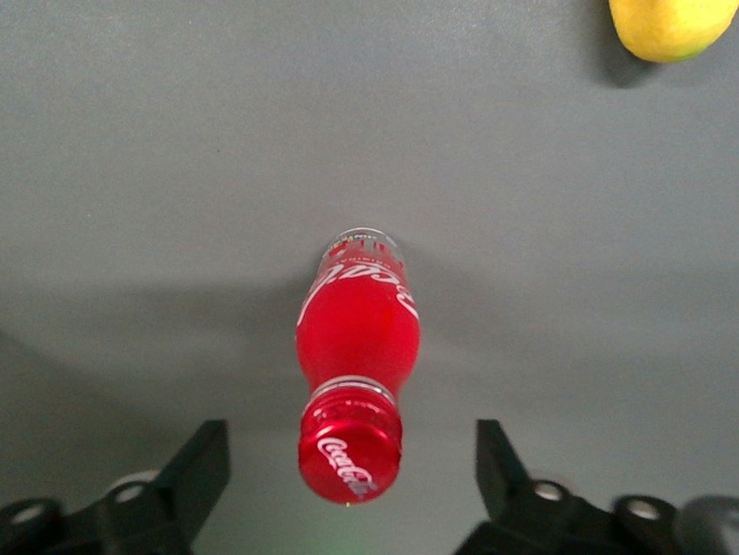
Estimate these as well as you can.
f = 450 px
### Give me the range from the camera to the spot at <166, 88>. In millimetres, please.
255 mm

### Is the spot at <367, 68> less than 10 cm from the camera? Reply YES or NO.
NO

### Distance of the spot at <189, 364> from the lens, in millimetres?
307 mm

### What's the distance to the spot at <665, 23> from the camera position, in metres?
0.219 m

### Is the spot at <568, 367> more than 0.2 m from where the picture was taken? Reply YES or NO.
YES

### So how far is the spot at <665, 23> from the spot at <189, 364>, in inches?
13.4 in

